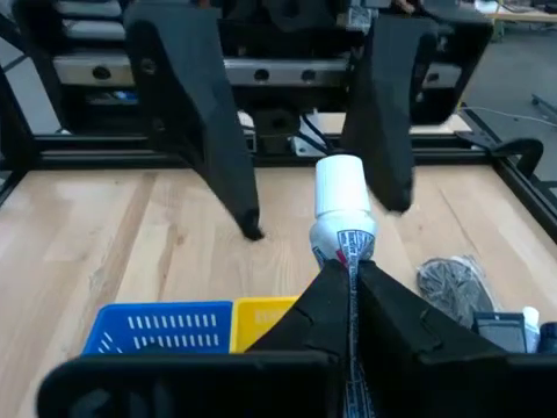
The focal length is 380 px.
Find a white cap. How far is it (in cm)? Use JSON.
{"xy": [340, 195], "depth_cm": 10.8}
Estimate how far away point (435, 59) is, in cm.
17.0
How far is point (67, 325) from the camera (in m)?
0.359
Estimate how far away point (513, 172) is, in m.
0.595
